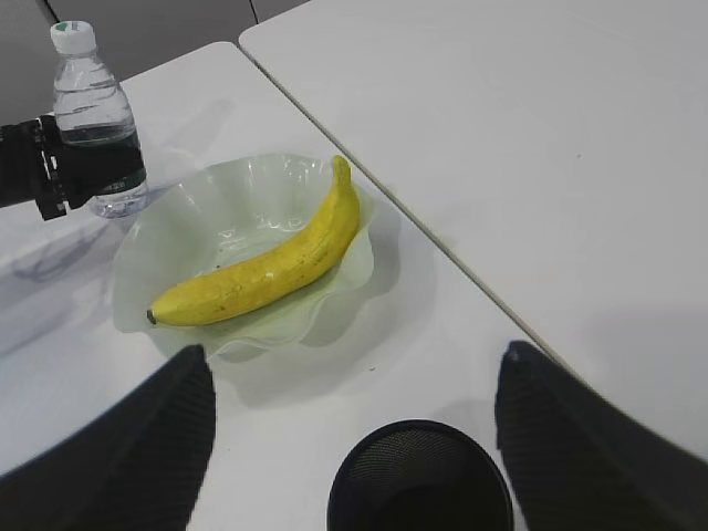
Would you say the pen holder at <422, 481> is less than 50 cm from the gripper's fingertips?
Yes

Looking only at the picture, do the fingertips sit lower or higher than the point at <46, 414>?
Higher

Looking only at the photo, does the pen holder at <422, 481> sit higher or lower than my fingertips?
Lower

